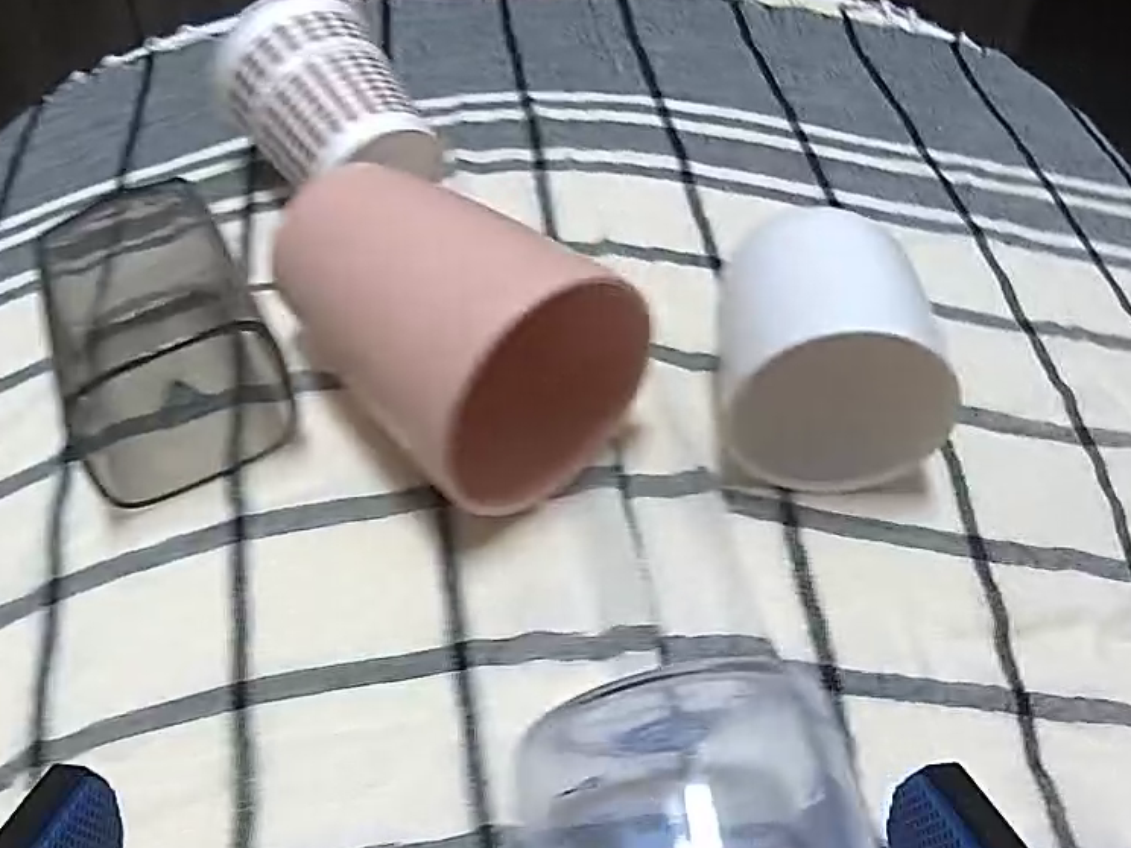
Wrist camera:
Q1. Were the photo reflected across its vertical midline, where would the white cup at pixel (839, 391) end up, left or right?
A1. left

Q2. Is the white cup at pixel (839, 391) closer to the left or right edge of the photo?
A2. right

